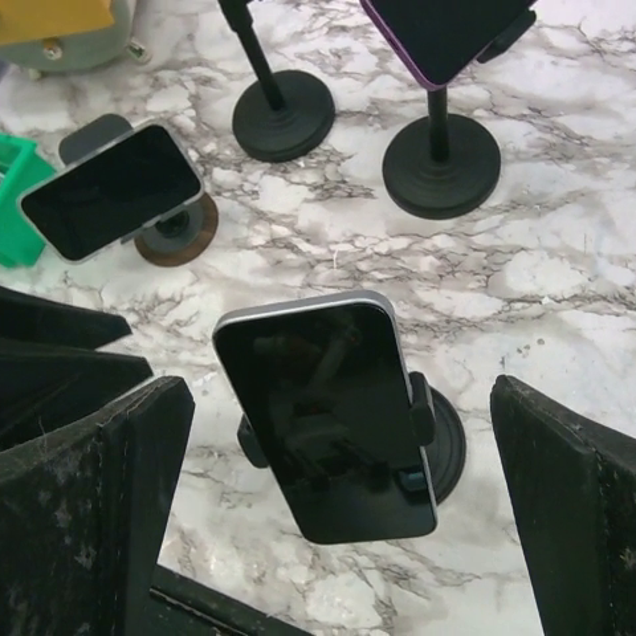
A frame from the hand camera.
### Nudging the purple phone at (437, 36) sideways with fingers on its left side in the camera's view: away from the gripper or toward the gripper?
Away from the gripper

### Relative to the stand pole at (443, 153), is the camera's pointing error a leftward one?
Yes

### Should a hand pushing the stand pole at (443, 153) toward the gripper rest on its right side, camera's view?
Yes

